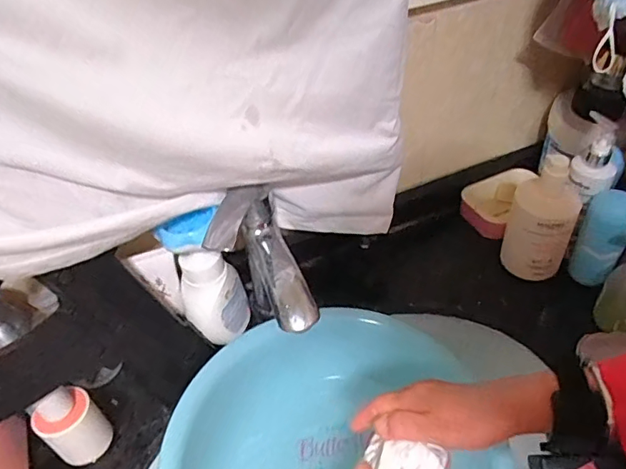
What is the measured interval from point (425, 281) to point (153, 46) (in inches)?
16.45

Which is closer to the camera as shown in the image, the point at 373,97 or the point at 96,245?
the point at 96,245

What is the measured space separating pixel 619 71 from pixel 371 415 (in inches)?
19.98

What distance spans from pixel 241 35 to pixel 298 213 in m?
0.218

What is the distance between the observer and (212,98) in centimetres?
45.2

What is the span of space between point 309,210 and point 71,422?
31.8cm

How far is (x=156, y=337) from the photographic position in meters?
0.533

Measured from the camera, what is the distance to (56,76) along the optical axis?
382 millimetres

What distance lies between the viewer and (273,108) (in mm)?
476

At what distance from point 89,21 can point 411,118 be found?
0.370 metres

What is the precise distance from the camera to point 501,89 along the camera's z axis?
651 mm

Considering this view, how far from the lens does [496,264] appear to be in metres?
0.650

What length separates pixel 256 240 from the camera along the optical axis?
0.551 meters

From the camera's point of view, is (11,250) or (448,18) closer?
(11,250)

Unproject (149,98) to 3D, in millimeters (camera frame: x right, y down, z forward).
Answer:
(-130, -109, 422)

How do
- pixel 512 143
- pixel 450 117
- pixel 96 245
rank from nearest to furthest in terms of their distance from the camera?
1. pixel 96 245
2. pixel 450 117
3. pixel 512 143

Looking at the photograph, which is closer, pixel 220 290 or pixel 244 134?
pixel 244 134

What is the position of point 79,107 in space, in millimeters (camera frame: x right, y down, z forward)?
(-169, -93, 389)

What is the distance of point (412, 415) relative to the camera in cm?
39.9

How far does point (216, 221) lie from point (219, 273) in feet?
0.301

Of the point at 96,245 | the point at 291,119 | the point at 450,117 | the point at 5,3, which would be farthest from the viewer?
the point at 450,117

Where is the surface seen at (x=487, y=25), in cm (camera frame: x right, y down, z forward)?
(20.2, -24.3, 57.5)

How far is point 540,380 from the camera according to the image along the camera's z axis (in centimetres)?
37.9
